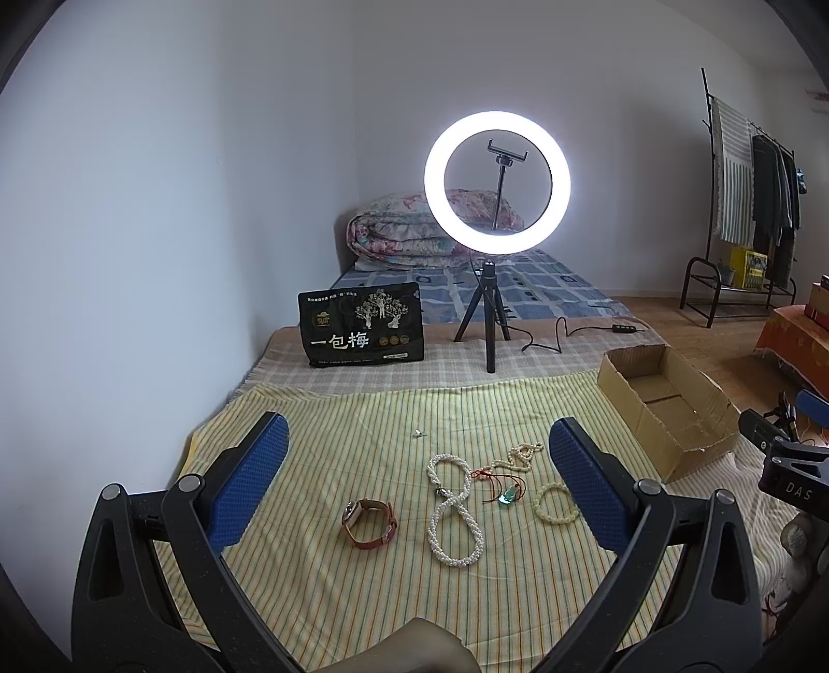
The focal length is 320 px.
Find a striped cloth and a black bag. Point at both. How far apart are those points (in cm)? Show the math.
Striped cloth: pixel (332, 585), depth ≈ 22.6 cm
Black bag: pixel (361, 324), depth ≈ 59.8 cm
Difference across the image ≈ 25.8 cm
Depth difference = 59.8 - 22.6 = 37.2 cm
Distance = √(difference across the image² + depth difference²) = √(25.8² + 37.2²) = 45.3 cm
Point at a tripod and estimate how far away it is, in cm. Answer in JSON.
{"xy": [492, 269], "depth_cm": 57.7}
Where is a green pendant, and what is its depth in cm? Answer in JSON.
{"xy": [509, 494], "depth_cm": 32.1}
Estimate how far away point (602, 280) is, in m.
1.80
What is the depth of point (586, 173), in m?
1.53
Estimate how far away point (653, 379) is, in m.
0.47
